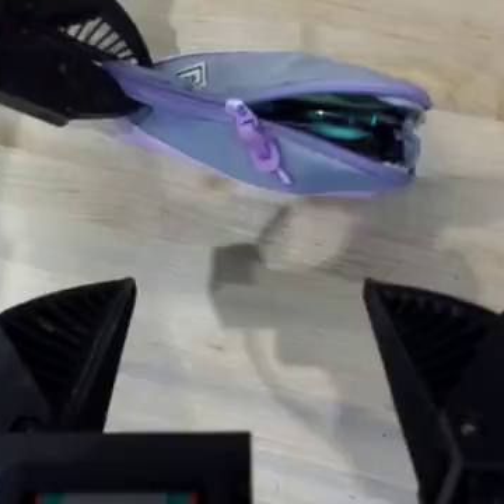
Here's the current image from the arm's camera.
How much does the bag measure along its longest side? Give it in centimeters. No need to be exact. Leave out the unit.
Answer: 19
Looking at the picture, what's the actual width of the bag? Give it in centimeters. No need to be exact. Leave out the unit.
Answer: 9
